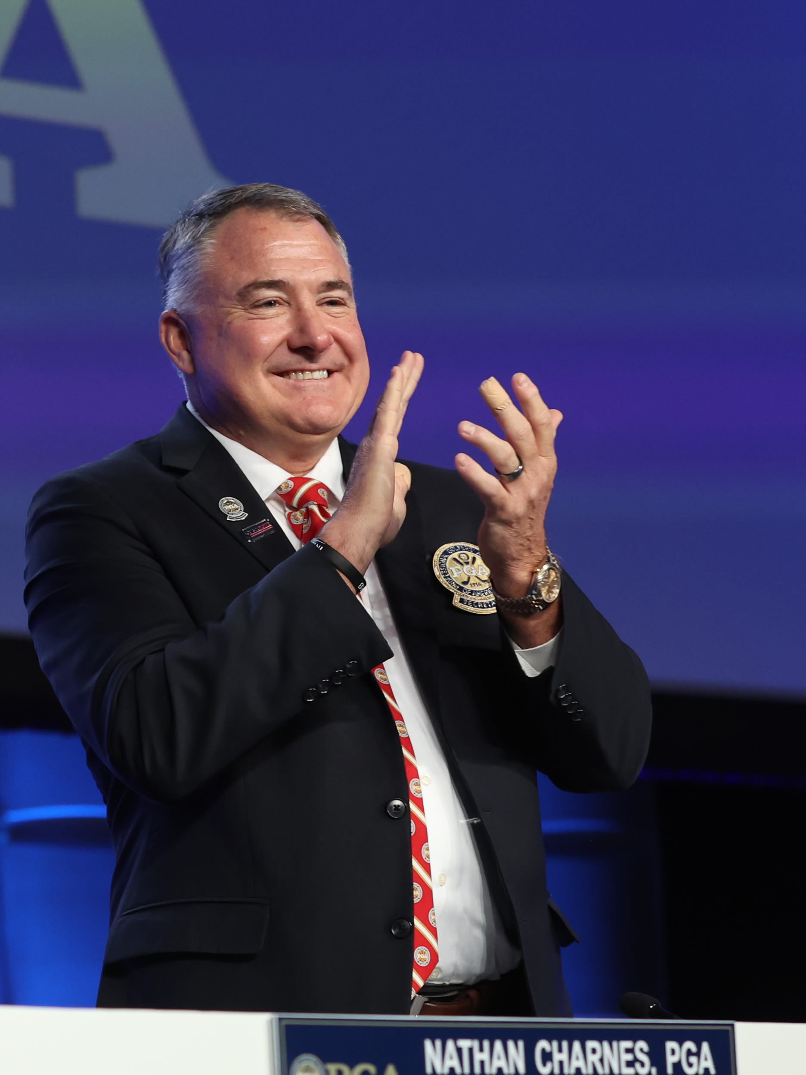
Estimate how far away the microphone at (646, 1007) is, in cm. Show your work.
Edge pixels: (621, 1011), (675, 1014)
Physical size across the line of sight ≈ 4.6 cm
Size in pixels = √((675 - 621)² + (1014 - 1011)²) = 54 px
Focal length ≈ 7830 px
Depth = focal length × physical size / size in pixels = 7830 × 4.6 / 54 = 667.0 cm
